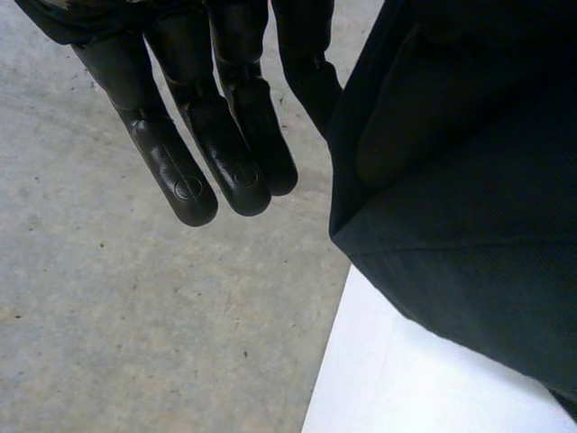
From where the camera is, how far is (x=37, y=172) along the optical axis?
17.42 inches

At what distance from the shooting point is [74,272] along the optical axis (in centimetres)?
43.5

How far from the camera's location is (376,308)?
0.36 m

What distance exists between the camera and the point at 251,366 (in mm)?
453

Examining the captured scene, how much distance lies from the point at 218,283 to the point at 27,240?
0.24 meters

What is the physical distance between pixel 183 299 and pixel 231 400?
0.14m

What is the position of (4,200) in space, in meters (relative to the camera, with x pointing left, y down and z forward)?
(0.351, -0.023, 0.432)

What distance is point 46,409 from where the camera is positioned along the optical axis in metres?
0.41

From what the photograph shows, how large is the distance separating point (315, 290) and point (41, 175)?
1.252 feet

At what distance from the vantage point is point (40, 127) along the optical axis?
0.45m

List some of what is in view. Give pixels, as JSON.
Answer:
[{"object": "cloth", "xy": [468, 179]}]

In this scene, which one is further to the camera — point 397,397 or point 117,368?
point 117,368

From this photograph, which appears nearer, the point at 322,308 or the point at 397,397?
the point at 397,397

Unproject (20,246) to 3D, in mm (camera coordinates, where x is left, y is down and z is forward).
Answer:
(329, 33, 428)

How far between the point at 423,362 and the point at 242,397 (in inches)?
10.81

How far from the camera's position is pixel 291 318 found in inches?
18.43

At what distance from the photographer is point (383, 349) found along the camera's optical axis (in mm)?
320
